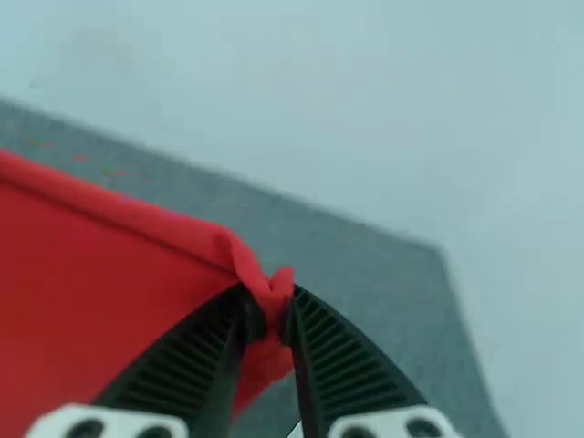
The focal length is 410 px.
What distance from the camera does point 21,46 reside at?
0.463 meters

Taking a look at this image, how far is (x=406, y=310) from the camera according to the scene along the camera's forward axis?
0.568 metres

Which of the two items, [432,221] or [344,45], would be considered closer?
[344,45]

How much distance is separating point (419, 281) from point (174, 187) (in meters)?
0.376

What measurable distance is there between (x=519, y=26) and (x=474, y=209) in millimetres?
296

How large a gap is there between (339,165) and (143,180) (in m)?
0.269

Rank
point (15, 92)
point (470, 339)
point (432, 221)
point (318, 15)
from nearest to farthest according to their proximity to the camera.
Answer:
point (318, 15)
point (15, 92)
point (470, 339)
point (432, 221)

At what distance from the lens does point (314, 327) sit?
10.8cm

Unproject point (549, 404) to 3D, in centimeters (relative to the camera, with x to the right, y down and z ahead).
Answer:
(30.2, 22.4, 49.8)

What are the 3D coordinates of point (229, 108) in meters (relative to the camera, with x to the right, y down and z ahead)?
(-0.091, -0.142, 0.525)

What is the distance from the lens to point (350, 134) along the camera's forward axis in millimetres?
558

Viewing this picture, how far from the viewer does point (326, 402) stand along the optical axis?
84mm

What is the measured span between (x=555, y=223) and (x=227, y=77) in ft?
1.506

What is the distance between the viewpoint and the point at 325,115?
53.5cm

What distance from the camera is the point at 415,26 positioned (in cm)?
44.8

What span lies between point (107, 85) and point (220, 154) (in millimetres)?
158

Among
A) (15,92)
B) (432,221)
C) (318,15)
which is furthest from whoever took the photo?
(432,221)

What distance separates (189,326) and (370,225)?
561mm

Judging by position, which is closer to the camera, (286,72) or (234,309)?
(234,309)

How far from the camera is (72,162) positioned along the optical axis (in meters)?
0.484

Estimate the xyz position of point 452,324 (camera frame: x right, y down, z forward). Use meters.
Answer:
(0.217, 0.150, 0.591)

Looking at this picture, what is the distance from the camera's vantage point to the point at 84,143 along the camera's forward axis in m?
0.510

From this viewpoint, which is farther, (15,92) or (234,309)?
(15,92)
